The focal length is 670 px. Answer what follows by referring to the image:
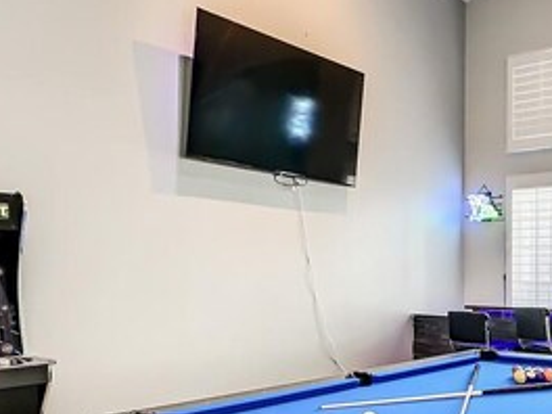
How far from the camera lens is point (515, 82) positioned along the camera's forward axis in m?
6.05

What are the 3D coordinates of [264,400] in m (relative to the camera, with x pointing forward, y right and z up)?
(2.33, -0.04, -0.68)

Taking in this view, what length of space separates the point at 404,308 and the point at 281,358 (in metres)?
1.42

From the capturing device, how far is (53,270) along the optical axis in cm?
364

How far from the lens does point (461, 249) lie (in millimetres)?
6252

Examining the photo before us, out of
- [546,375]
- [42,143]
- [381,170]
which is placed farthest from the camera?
[381,170]

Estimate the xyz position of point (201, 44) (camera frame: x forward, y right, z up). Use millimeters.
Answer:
(4168, -388, 915)

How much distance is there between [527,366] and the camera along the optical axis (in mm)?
3037

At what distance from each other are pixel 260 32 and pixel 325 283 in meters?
1.77

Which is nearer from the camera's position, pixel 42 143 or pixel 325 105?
pixel 42 143

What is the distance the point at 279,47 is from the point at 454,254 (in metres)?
2.72

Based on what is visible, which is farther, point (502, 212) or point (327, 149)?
point (502, 212)

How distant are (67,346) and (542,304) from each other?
3.93 metres

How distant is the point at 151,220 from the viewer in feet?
13.3

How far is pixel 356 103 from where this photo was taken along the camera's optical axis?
16.6 ft

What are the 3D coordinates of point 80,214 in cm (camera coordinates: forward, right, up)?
(378, -98, -6)

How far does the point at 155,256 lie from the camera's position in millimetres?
4051

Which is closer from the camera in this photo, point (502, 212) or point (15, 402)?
point (15, 402)

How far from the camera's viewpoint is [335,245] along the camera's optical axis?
504 cm

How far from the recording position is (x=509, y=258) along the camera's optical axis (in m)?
5.91

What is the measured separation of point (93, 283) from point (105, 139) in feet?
2.56

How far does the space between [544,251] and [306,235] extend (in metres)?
2.32

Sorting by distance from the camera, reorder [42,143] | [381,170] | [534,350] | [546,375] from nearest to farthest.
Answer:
[546,375], [42,143], [534,350], [381,170]
